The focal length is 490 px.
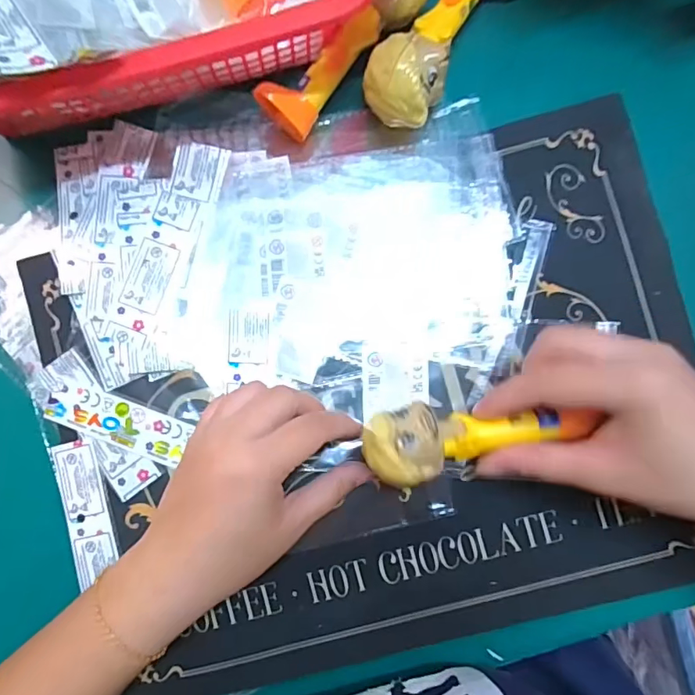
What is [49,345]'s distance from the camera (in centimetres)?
30.5

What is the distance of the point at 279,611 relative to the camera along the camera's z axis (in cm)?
28.0

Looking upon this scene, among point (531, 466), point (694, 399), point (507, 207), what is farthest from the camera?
point (507, 207)

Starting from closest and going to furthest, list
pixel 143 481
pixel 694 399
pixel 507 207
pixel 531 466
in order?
1. pixel 694 399
2. pixel 531 466
3. pixel 143 481
4. pixel 507 207

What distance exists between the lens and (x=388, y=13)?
315mm

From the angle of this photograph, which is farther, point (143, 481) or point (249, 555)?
point (143, 481)

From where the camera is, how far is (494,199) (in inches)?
12.60

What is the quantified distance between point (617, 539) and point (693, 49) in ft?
1.058

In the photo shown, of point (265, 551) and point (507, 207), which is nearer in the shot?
point (265, 551)

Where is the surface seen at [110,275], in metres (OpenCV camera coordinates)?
(-0.150, -0.043, 0.305)

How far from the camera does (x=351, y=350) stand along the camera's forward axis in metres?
0.305

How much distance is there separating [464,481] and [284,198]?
0.208 metres

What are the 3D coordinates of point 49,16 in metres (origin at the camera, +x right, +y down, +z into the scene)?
(-0.164, -0.178, 0.280)

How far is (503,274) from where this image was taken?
314mm

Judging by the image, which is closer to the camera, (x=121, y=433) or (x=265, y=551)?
(x=265, y=551)

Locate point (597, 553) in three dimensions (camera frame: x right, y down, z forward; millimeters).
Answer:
(147, 124, 287)

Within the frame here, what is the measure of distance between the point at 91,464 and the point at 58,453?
0.023 m

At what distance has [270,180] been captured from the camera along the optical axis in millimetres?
322

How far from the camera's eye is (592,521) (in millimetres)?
291

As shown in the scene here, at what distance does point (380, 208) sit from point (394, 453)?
0.155 metres

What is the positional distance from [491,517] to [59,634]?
252mm

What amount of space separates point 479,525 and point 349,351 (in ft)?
0.432

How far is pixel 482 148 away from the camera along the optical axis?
0.327 meters
